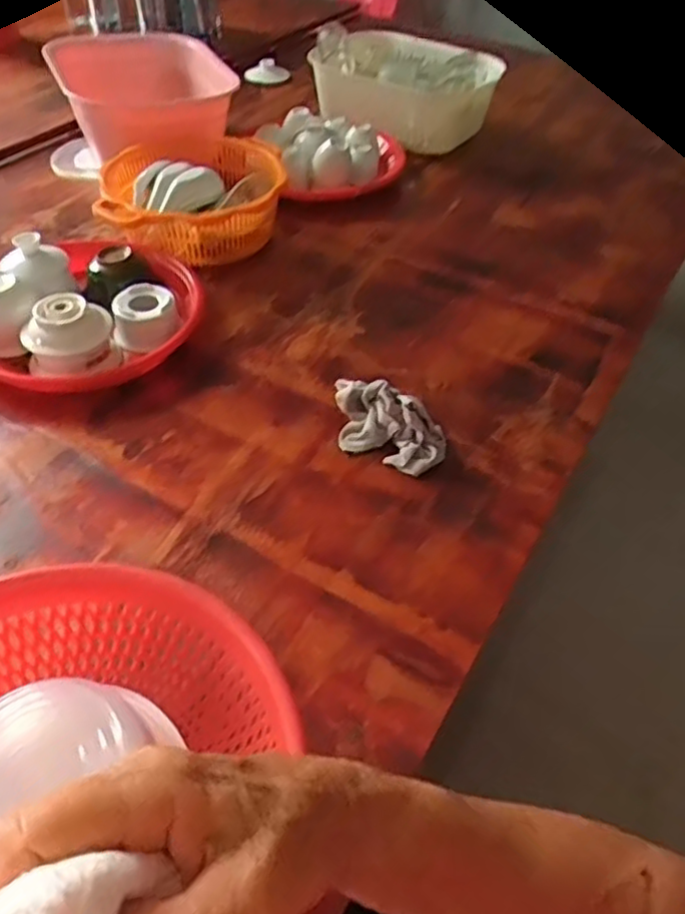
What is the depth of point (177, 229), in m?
0.793
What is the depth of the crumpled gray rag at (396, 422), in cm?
62.0
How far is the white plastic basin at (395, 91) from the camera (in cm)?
105.6
